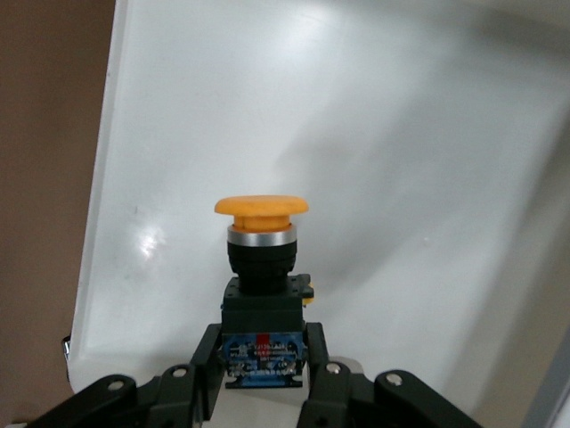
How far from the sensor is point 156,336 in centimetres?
21.7

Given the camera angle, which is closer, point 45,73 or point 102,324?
point 102,324

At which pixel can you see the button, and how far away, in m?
(260,259), 0.134 m

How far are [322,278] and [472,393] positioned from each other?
128 mm

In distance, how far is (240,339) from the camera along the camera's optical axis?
137mm

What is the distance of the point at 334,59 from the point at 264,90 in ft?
0.131

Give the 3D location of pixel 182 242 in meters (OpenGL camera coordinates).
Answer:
(-0.062, -0.016, -0.202)

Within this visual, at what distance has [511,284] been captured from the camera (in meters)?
0.204

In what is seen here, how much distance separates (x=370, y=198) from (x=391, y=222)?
1.9cm

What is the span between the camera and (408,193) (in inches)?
7.61

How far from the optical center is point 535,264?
20.0 cm

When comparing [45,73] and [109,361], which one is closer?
[109,361]

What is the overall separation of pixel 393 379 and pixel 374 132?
0.125m

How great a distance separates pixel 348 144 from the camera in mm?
188

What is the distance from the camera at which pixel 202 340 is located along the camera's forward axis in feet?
0.466

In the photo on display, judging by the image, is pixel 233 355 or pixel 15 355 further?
pixel 15 355

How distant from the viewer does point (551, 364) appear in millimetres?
203

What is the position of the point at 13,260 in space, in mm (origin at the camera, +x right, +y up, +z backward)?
(-346, -58, -432)
